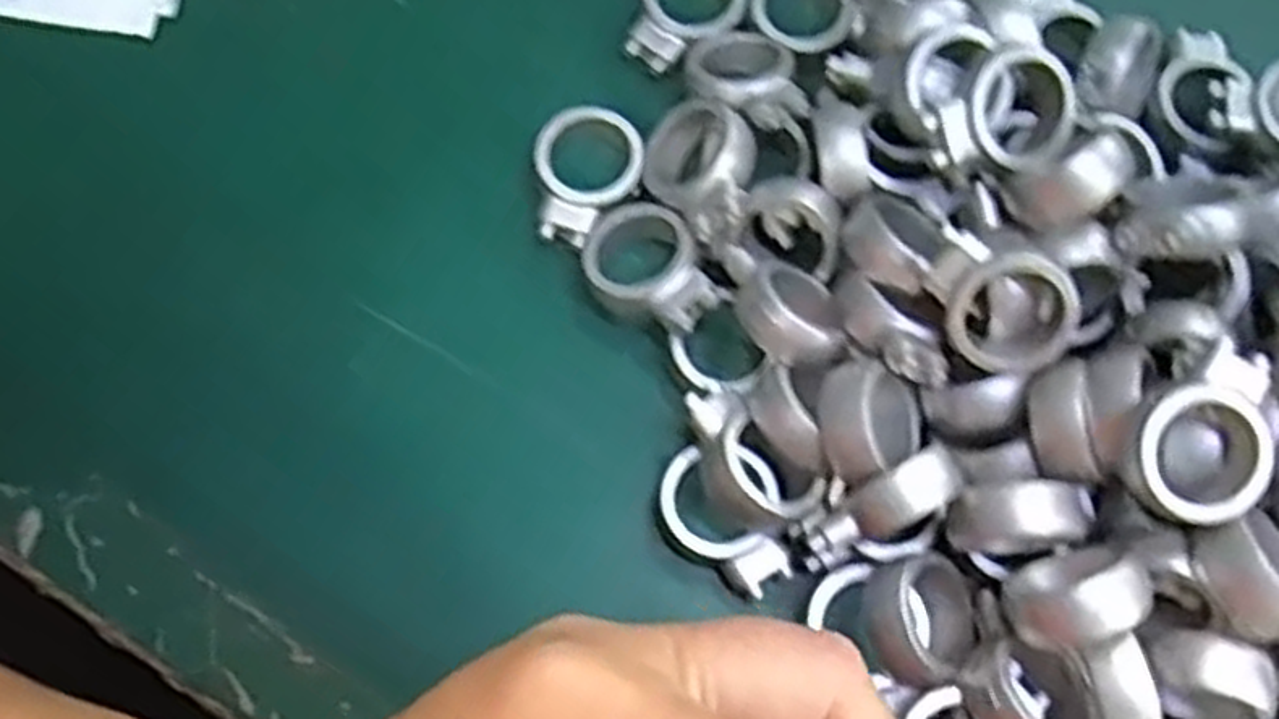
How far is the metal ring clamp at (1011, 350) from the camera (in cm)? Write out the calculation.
Edge pixels: (945, 314), (1081, 314)
True size ≈ 2.8 cm
Apparent size = 1081 - 945 = 136 px
Focal length ≈ 1130 px
Distance = focal length * true size / apparent size = 1130 * 2.8 / 136 = 23.3 cm
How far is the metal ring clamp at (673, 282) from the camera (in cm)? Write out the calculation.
Edge pixels: (590, 291), (721, 291)
True size ≈ 3.0 cm
Apparent size = 721 - 590 = 131 px
Distance = focal length * true size / apparent size = 1130 * 3.0 / 131 = 25.9 cm
